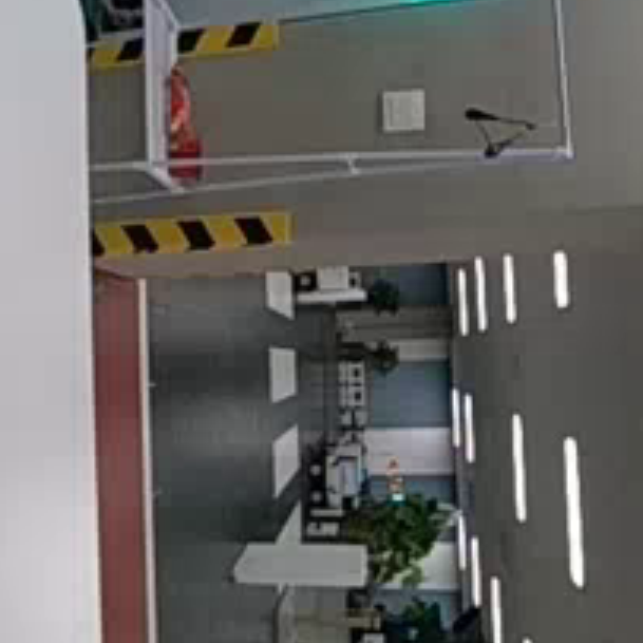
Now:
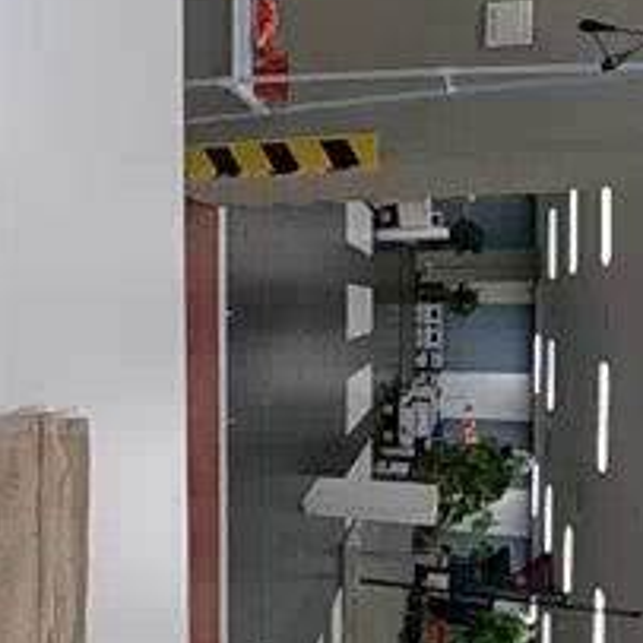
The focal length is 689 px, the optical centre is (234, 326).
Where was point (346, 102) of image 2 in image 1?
[258, 183]
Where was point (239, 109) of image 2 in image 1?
[155, 189]
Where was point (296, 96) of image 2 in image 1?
[209, 177]
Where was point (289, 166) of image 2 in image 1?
[206, 242]
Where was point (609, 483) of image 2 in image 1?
[527, 534]
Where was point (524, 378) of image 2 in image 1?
[444, 432]
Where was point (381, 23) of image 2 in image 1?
[288, 110]
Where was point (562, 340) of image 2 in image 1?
[477, 394]
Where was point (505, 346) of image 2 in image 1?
[425, 402]
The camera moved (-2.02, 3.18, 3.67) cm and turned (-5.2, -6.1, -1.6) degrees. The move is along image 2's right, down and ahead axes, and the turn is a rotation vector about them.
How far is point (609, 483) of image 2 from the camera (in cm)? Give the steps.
Same point in image 1: (527, 534)
Lens distortion: small
Without the rotation = (527, 534) rotated by (5.2, 6.1, 1.6) degrees = (604, 486)
Shift in x = 604 - 609 = -5 px, too small to triangulate
Depth by eye: about 753.6 cm
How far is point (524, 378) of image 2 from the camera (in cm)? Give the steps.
Same point in image 1: (444, 432)
Lens distortion: small
Without the rotation = (444, 432) rotated by (5.2, 6.1, 1.6) degrees = (522, 379)
Shift in x = 522 - 524 = -2 px, too small to triangulate
Depth by eye: about 972.9 cm
